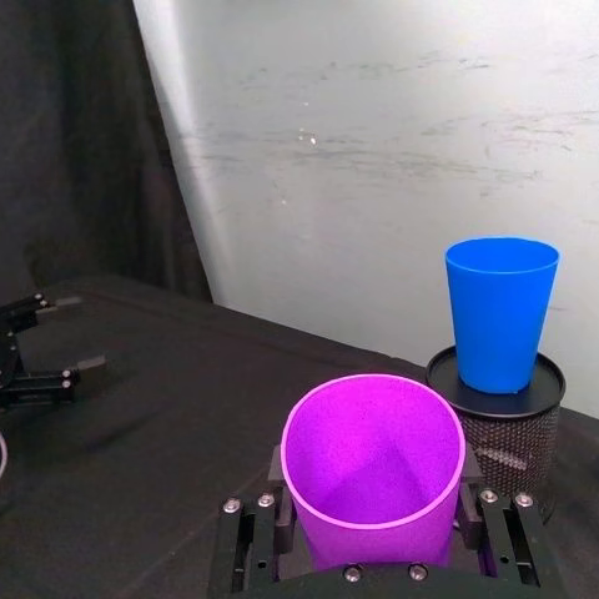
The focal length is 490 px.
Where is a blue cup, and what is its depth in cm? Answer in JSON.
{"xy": [501, 275], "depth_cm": 25.7}
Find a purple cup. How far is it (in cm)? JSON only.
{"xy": [372, 449], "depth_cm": 16.9}
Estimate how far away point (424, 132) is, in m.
0.719
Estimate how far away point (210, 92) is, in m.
0.943
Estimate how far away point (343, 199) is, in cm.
84.9
